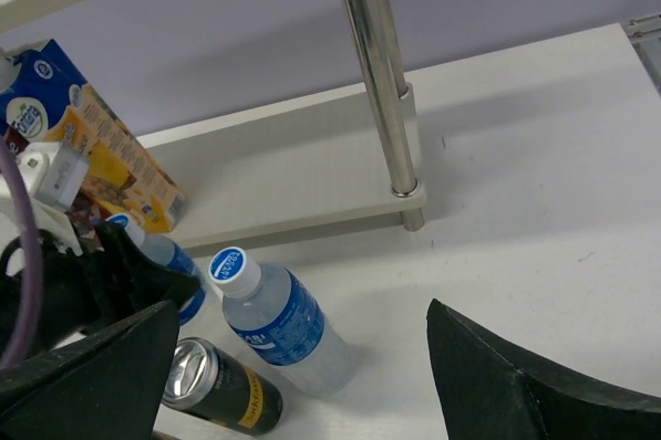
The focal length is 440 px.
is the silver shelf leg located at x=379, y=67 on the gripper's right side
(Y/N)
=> Y
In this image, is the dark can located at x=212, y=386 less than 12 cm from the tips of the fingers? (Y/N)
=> N
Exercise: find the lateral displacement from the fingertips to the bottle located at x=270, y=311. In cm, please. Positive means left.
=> 2.8
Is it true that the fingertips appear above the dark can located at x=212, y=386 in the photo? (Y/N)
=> Y
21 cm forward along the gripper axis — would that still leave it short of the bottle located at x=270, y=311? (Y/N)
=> N
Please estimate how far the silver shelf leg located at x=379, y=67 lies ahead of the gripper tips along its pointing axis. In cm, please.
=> 25.2
